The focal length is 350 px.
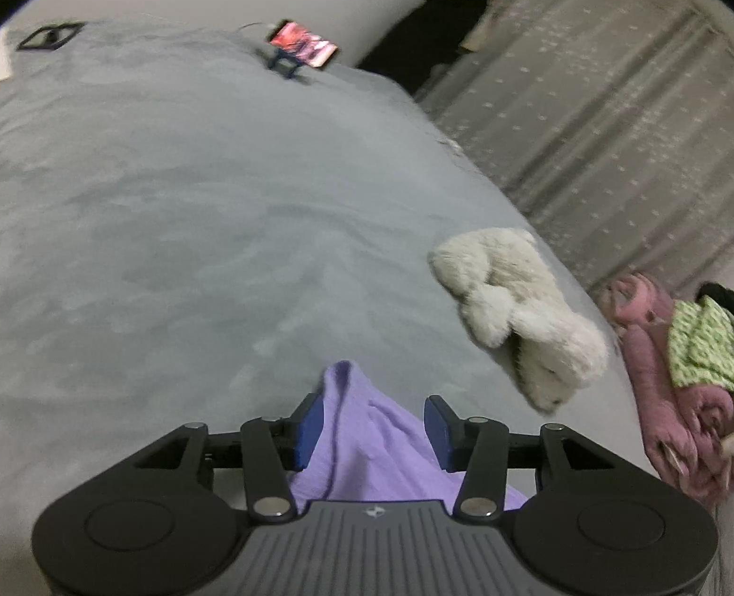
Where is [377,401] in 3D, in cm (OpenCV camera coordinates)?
(0.7, 7.1, 23.6)

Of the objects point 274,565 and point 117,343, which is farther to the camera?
point 117,343

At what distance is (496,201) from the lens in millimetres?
1058

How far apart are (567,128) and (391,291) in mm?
2155

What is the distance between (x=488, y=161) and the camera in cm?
208.1

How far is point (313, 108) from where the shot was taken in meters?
0.587

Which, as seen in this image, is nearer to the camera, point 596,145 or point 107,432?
point 107,432

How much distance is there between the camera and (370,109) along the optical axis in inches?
33.17

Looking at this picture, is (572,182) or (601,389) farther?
(572,182)

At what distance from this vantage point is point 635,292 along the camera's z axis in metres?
1.587

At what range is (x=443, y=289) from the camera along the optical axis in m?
0.420

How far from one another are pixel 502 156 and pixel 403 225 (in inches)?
77.01

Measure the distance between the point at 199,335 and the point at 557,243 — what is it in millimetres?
2345

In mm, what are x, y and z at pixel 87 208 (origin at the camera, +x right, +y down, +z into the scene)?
(-201, -68, 186)

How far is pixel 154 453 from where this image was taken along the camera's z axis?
7.2 cm

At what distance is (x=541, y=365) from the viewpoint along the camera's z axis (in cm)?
38.8

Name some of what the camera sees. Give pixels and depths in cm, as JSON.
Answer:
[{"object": "grey bed", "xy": [183, 220], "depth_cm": 23.8}]

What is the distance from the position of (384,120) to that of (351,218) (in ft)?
1.960
